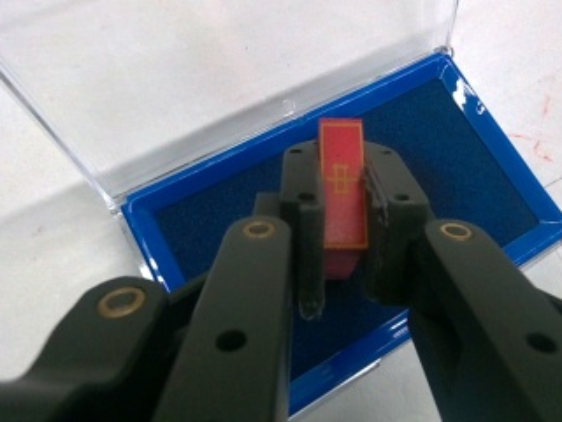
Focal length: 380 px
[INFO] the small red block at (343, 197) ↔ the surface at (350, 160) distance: 0.4 inches
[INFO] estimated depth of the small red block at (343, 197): 3.9 inches
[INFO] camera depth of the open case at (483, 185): 5.1 inches
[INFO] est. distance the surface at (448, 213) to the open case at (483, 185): 0.7 inches
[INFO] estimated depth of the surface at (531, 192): 5.1 inches
